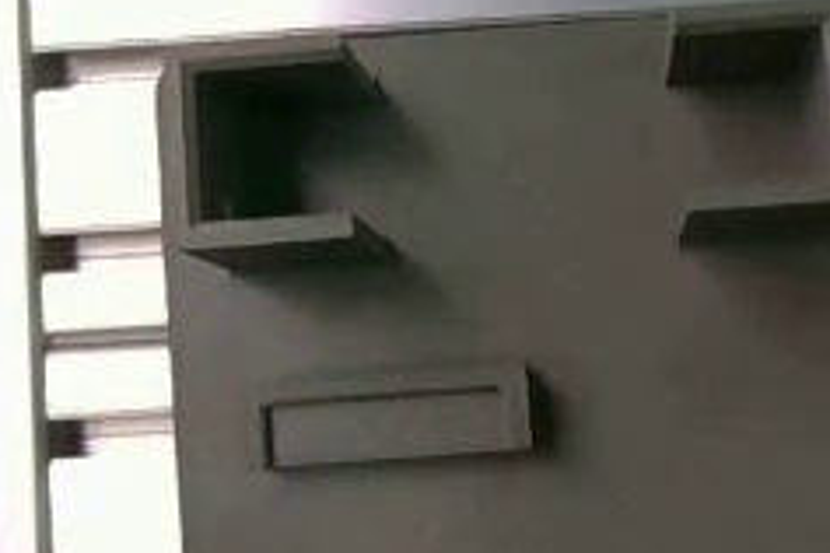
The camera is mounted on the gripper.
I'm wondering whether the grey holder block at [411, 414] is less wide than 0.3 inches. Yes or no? No
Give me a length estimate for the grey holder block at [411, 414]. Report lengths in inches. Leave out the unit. 2.2
